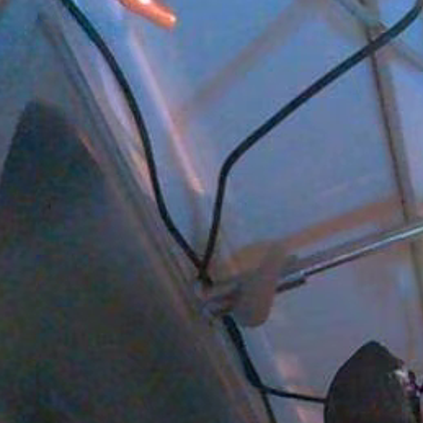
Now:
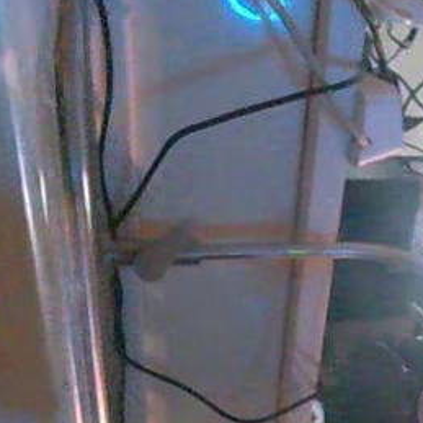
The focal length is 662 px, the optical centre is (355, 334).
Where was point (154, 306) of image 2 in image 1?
[278, 331]
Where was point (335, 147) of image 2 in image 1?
[420, 93]
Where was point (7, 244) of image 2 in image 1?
moved
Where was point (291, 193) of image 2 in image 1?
[384, 162]
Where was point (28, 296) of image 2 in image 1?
moved
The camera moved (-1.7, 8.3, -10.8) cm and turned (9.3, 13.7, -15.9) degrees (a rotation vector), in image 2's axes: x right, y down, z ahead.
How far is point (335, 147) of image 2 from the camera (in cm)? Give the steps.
In image 1: (420, 93)
Lens distortion: small
Corrected for the turn = (420, 93) rotated by (-9.3, -13.7, 15.9) degrees = (310, 213)
Parallax in y = 213 - 147 = 66 px
Pixels from centre = 213 - 334 = -121 px
Depth = (focal length * move down - pixels from centre * move ahead) / parallax = (662 * 8.3 - (-121) * (-10.8)) / 66 = (5494.6 - 1306.8) / 66 = 4187.8 / 66 = 63.5 cm
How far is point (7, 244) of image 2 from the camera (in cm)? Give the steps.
In image 1: it moved, so can't triangulate
Estimated depth ~ 9.4 cm
